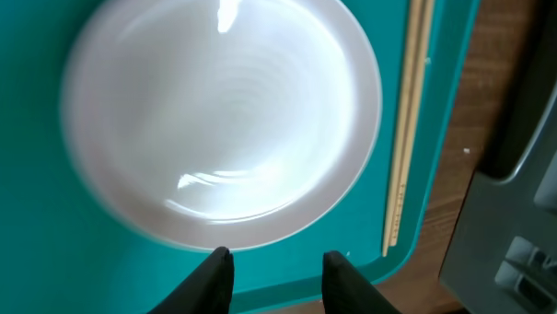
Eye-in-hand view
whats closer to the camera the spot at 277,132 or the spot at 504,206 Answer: The spot at 277,132 sits closer.
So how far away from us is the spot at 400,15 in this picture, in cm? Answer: Somewhere near 18.7 centimeters.
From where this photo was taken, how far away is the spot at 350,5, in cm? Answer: Depth: 17.6 centimeters.
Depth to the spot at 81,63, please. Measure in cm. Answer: Roughly 15.6 centimeters.
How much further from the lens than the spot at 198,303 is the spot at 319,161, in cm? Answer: 16.0 centimeters farther.
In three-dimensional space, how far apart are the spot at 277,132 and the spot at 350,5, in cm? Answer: 8.8 centimeters
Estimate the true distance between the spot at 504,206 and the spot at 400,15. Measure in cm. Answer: Roughly 18.4 centimeters in a straight line.
